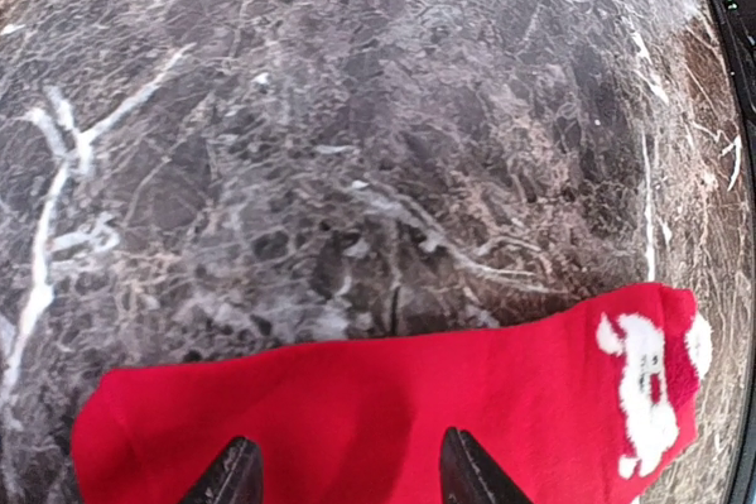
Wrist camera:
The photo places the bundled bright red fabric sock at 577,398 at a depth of 0.115 m.
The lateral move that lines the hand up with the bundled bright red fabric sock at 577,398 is 0.072 m right.
